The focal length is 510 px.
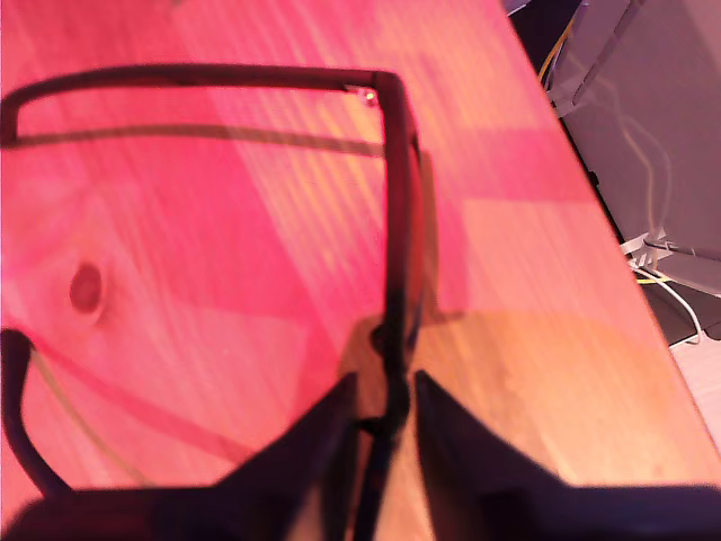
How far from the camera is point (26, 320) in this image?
16.4cm

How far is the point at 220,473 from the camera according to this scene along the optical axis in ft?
0.520

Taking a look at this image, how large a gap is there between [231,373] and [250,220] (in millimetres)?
47

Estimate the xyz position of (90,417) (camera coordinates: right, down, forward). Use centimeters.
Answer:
(-8.8, 4.5, 16.3)

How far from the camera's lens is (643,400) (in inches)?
5.56

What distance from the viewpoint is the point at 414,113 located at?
5.67 inches

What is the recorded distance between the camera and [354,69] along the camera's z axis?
14.2cm

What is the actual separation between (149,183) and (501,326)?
0.372 ft

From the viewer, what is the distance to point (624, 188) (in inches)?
25.64

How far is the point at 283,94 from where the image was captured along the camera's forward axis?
14.9 cm

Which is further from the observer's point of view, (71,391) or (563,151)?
(71,391)

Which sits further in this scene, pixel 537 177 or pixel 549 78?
pixel 549 78

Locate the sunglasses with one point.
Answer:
(394, 215)

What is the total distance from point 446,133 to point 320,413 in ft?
0.276

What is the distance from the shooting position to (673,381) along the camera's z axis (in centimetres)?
14.0

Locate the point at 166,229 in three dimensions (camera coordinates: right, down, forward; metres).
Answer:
(-0.062, -0.014, 0.156)

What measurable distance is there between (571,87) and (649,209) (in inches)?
7.12
